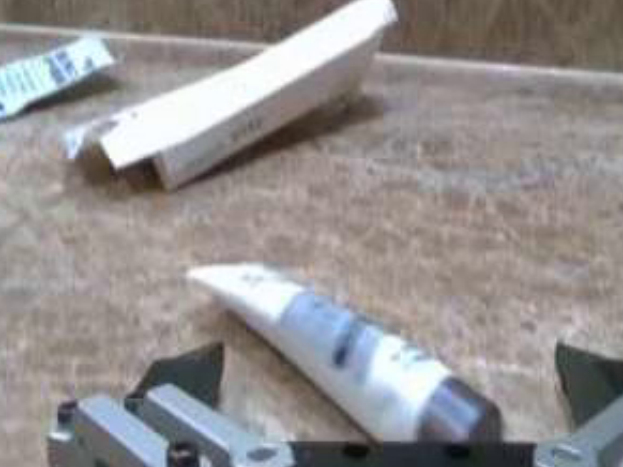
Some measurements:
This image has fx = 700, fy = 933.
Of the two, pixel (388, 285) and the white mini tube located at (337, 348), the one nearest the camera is the white mini tube located at (337, 348).
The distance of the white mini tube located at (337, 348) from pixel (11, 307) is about 12.5 centimetres.
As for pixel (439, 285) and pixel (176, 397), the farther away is pixel (439, 285).
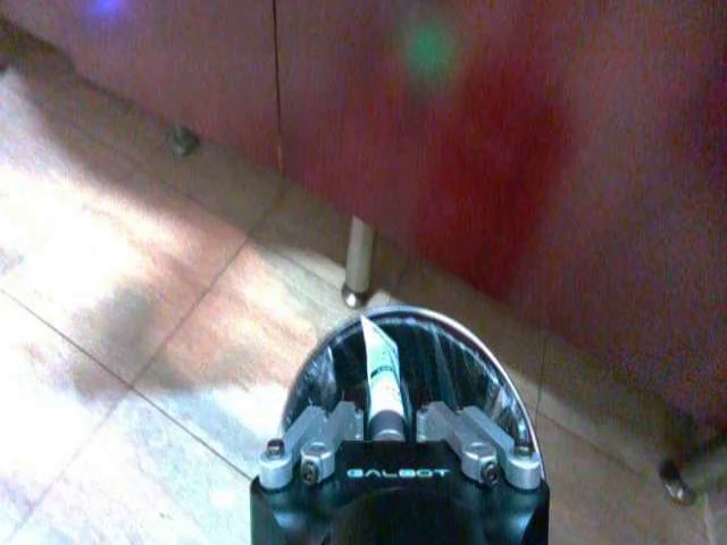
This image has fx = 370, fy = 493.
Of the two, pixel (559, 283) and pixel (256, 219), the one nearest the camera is pixel (559, 283).
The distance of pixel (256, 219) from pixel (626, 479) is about 75.2 centimetres.
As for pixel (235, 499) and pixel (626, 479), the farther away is pixel (626, 479).
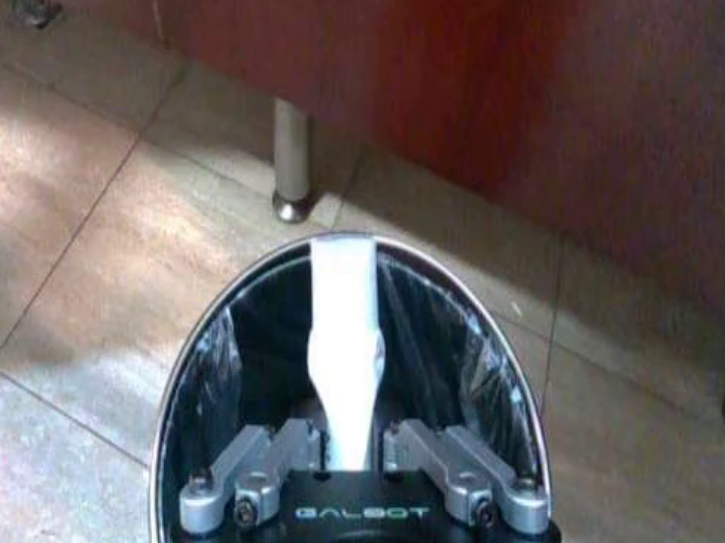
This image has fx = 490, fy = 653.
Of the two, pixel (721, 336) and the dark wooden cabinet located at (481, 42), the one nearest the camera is the dark wooden cabinet located at (481, 42).
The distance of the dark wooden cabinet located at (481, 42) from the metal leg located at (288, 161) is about 27.8 centimetres.
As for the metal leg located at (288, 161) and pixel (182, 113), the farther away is pixel (182, 113).
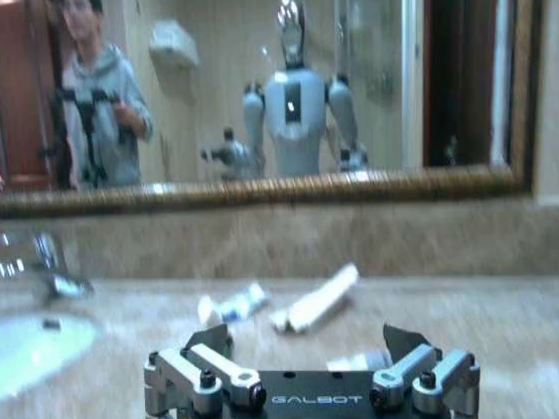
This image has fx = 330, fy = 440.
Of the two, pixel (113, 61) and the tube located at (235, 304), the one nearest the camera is the tube located at (235, 304).
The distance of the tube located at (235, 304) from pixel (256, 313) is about 4.5 centimetres.
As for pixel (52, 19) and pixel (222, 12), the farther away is pixel (222, 12).
